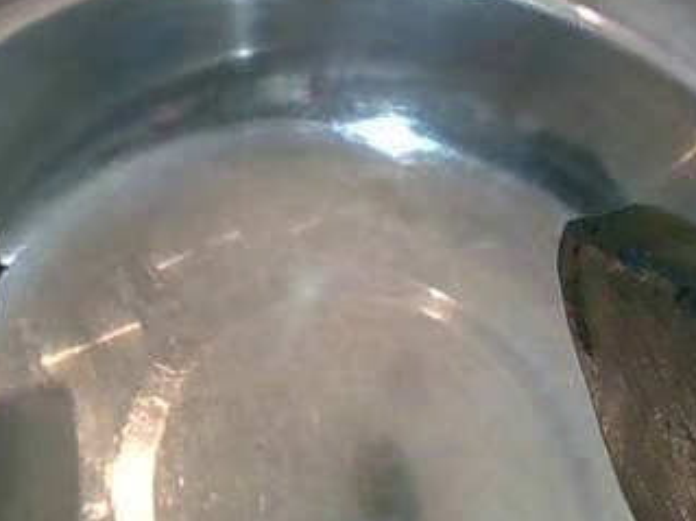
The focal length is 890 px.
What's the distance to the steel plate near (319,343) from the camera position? About 0.143 meters from the camera.
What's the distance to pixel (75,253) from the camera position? About 0.134 meters from the camera.
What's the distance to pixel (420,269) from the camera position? About 0.153 meters from the camera.
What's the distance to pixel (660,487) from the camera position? About 0.085 meters from the camera.
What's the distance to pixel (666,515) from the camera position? About 0.084 meters from the camera.
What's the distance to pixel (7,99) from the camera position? About 0.120 meters from the camera.
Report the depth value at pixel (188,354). I'd estimate 0.137 meters.
